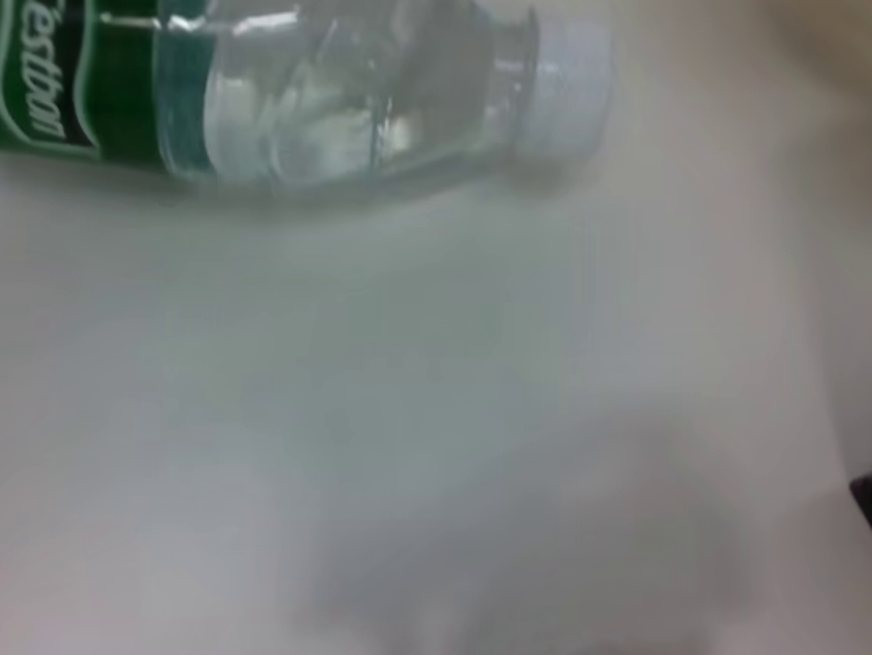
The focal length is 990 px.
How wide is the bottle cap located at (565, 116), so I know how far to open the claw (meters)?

Edge to edge, the bottle cap located at (565, 116) spans 0.017 m.

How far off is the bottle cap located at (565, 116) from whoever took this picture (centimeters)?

In this image, the depth of the bottle cap located at (565, 116) is roughly 22.3 cm.

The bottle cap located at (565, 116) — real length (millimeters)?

The longest side of the bottle cap located at (565, 116) is approximately 33 mm.

